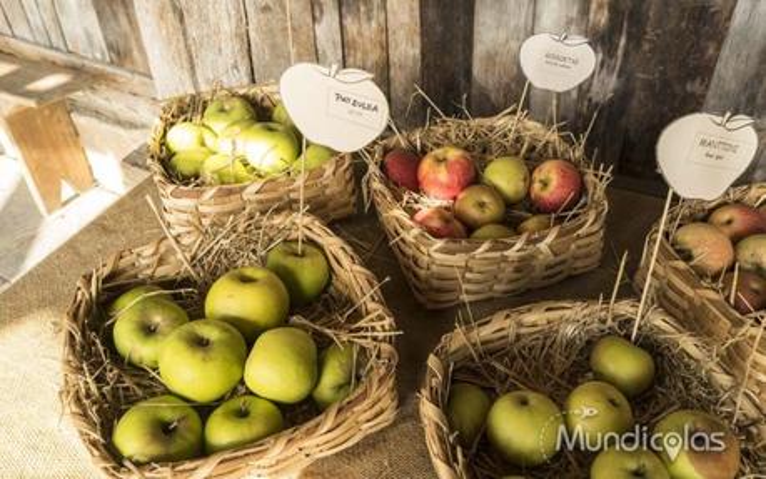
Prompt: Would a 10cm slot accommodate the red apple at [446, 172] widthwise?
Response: yes

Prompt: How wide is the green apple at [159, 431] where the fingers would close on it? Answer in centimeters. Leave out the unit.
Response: 8.1

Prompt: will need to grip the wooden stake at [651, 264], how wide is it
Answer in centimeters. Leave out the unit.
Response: 0.5

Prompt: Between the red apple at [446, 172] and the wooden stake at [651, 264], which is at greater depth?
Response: red apple

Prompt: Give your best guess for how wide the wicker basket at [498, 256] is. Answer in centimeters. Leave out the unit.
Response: 24.5

